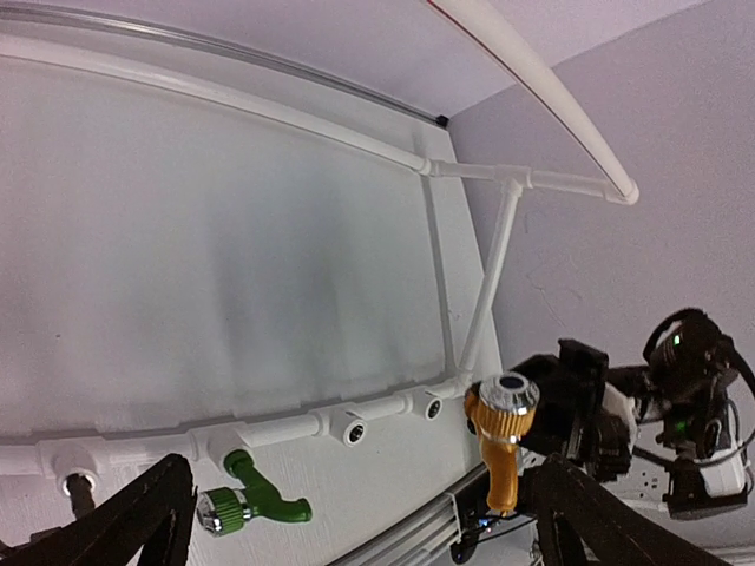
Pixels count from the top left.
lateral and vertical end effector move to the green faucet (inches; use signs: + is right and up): [-4.1, -7.0]
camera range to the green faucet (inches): 9.9
